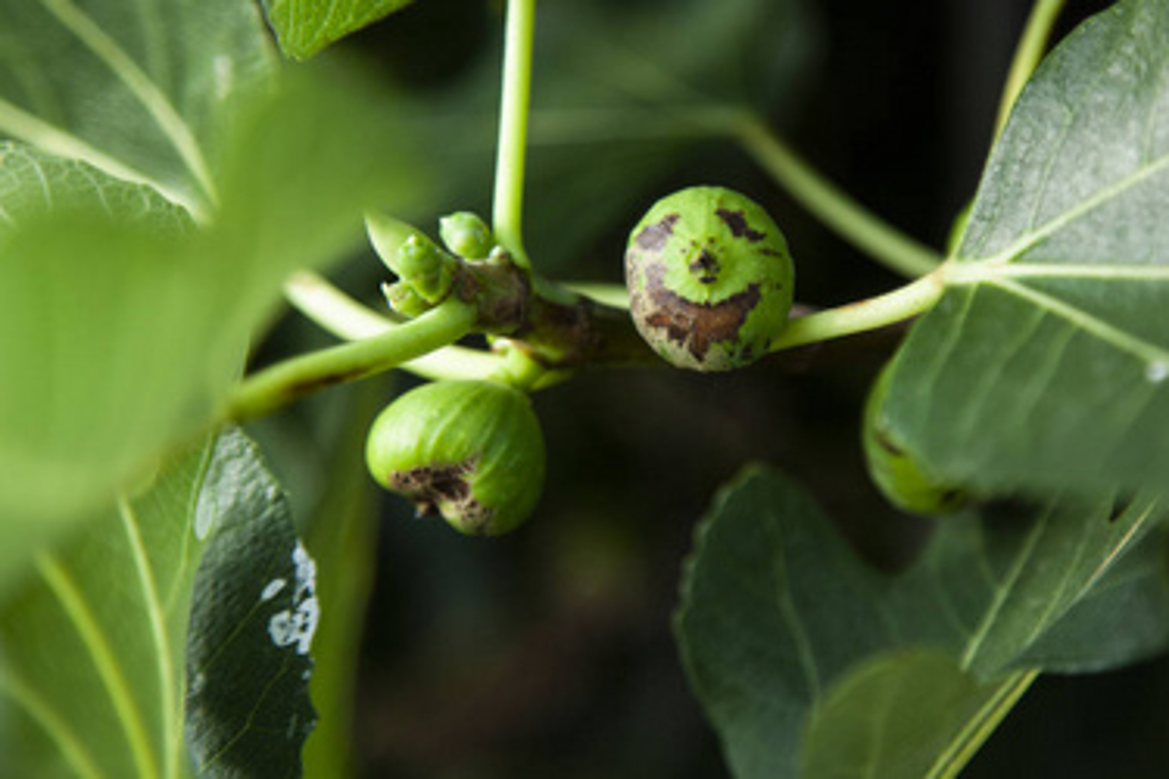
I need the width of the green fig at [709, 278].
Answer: 2.9 cm
